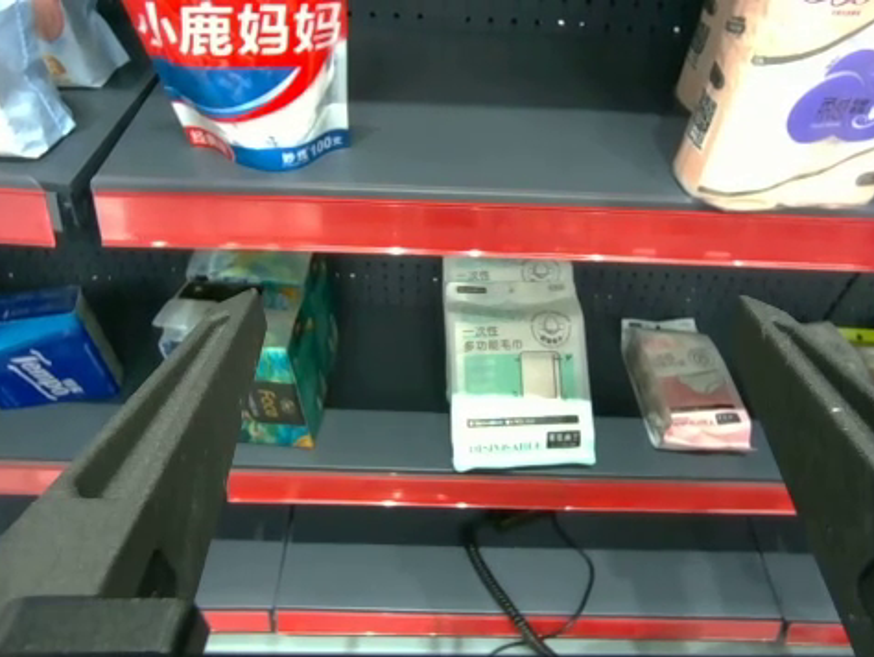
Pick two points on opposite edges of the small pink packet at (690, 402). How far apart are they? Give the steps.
Actual size ≈ 18.5 cm
Opposite edges: (664, 322), (707, 450)
Apparent size = √((707 − 664)² + (450 − 322)²) = 135 px
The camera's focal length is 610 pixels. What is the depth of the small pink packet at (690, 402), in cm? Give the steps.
Distance = focal length × actual size ÷ apparent size = 610 × 18.5 ÷ 135 = 83.6 cm
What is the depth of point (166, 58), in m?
0.397
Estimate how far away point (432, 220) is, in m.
0.430
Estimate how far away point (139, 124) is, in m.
0.476
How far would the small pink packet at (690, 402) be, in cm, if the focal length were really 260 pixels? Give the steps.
Distance = focal length × actual size ÷ apparent size = 260 × 18.5 ÷ 135 = 35.6 cm
